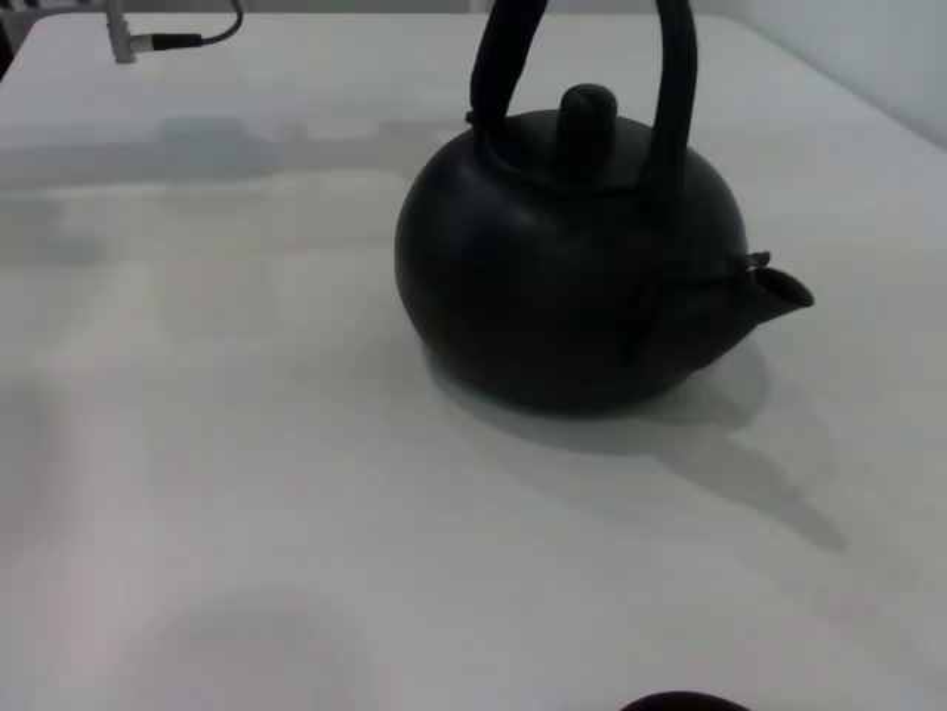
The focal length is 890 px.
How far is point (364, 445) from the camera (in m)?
0.318
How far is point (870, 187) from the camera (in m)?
0.514
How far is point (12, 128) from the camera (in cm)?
53.3
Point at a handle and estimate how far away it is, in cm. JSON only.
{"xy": [675, 22], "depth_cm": 26.8}
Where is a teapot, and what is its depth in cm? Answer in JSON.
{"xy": [577, 270], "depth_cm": 28.8}
